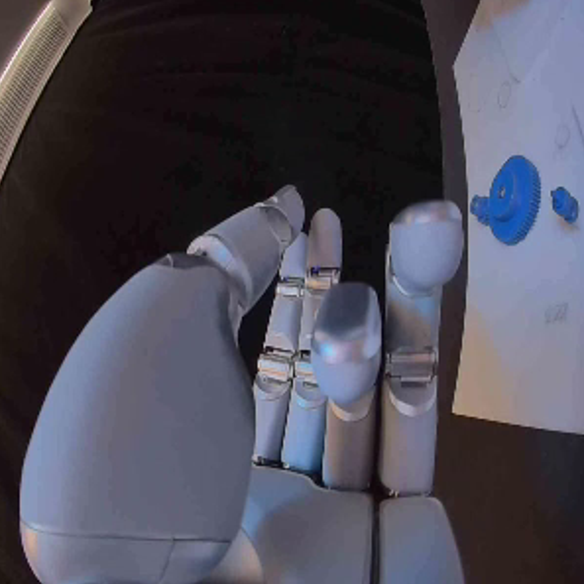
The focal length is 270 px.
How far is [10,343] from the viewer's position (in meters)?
0.586

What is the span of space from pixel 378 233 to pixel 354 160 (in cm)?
16.5

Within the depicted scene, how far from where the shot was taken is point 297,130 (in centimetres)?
67.8

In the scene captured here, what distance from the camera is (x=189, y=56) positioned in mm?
788

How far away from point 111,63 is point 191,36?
16.48 inches

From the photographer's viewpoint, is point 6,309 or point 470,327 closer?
point 470,327

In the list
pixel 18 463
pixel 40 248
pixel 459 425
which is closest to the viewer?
pixel 459 425

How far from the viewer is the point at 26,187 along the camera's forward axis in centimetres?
74.6

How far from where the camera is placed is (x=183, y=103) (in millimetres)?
734

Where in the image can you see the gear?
(514, 199)

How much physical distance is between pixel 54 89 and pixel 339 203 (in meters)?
1.563

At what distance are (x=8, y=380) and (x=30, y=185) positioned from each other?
26.70 inches

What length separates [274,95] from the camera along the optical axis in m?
0.711

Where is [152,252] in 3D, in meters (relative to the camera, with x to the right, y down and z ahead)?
(-0.357, -0.086, 0.626)

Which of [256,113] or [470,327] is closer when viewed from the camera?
[470,327]

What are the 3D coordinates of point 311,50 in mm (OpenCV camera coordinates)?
(93, -618, 746)

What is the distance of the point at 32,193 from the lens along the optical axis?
730mm

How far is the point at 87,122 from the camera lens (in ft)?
2.550
